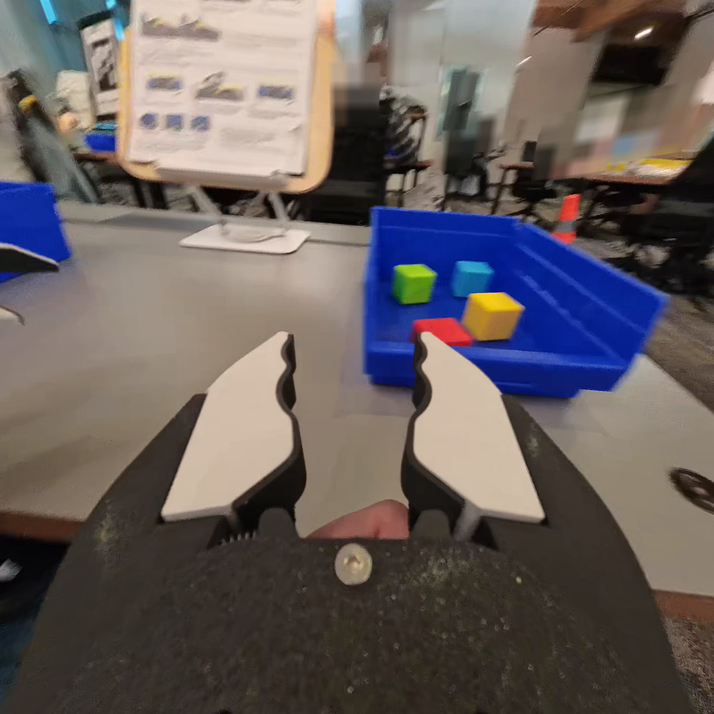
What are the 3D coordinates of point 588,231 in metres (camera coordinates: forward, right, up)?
(3.972, 3.075, 1.669)

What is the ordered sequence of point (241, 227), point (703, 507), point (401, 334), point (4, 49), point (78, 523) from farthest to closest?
point (4, 49) > point (241, 227) > point (401, 334) > point (703, 507) > point (78, 523)

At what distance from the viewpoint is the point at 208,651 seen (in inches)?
1.59

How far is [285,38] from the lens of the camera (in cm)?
46.3

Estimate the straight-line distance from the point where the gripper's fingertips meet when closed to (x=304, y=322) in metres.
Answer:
0.227

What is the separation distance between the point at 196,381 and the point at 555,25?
25.984 ft

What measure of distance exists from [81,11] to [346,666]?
7978mm

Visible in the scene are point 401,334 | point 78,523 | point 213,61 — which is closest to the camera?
point 78,523

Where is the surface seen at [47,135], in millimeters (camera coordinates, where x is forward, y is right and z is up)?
(1099, -1135, 812)

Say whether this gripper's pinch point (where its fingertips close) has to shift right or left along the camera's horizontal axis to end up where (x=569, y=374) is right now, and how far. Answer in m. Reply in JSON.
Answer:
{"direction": "right", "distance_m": 0.167}

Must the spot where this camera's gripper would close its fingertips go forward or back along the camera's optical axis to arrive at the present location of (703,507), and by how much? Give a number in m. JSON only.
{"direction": "forward", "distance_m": 0.050}

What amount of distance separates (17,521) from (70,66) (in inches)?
297.17

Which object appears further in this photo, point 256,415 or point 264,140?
point 264,140

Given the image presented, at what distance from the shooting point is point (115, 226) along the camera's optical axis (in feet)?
2.144

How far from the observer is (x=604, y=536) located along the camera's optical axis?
57 millimetres

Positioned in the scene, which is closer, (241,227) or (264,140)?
(264,140)

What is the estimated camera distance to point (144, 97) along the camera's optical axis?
47.4 cm

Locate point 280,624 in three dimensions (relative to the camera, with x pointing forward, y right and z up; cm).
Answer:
(4.3, -1.1, -3.8)

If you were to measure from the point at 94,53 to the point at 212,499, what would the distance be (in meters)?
1.865

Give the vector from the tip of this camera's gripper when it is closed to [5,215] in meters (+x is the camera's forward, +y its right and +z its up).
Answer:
(0.247, -0.457, 0.174)

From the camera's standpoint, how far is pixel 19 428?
0.704ft

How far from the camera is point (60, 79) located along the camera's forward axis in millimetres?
2579

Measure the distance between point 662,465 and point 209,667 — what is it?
0.994 feet

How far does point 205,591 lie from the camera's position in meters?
0.046

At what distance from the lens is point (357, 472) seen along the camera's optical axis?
20.1 cm

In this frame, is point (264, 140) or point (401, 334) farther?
point (264, 140)

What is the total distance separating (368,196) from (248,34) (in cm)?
149.0
